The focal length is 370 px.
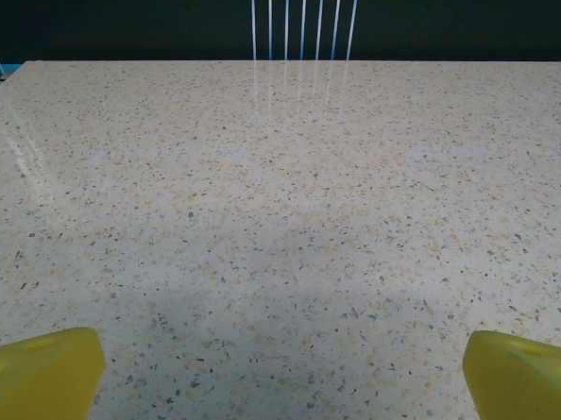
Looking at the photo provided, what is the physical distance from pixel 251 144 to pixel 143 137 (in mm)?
92

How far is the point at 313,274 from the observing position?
211 mm

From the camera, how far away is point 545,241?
0.232 metres

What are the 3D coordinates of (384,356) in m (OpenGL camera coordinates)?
(0.051, -0.071, -0.177)

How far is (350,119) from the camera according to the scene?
33.1 centimetres

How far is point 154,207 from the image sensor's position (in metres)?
0.247

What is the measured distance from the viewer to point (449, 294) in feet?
0.666

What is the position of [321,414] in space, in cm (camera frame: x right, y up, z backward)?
(1.8, -8.9, -15.8)

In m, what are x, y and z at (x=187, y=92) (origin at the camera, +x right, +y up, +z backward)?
(-0.092, 0.116, -0.363)

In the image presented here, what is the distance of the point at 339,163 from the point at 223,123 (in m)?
0.111

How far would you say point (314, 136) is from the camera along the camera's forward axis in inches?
12.24

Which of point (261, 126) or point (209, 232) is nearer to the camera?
point (209, 232)

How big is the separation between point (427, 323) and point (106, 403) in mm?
159

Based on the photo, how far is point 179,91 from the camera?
36.5cm

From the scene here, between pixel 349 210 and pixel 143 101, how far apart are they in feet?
0.756

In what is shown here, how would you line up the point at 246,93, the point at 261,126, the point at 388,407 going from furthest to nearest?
the point at 246,93 > the point at 261,126 > the point at 388,407

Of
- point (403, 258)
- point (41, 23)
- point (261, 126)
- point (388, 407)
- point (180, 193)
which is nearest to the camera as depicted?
point (388, 407)

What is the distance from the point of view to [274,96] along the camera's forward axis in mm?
359

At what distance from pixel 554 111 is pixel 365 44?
0.209 meters

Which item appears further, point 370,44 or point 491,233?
point 370,44

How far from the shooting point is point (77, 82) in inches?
14.84

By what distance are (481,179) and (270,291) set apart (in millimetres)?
184

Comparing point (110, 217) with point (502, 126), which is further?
point (502, 126)
